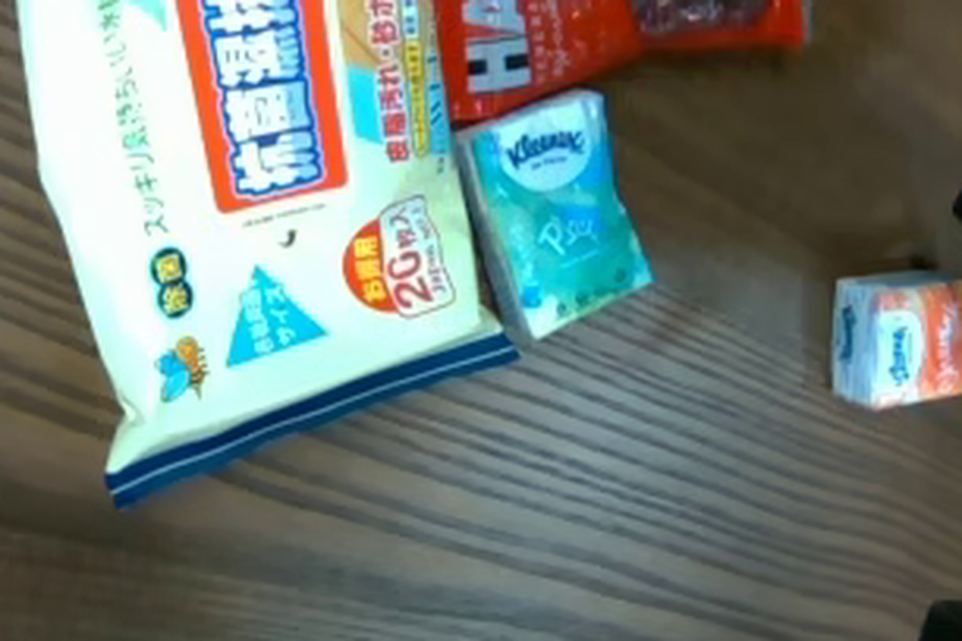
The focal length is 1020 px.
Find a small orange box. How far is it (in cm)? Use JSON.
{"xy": [913, 334], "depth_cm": 42.9}
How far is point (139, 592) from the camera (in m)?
0.32
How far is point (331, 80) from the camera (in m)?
0.30
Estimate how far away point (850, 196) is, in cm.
43.9
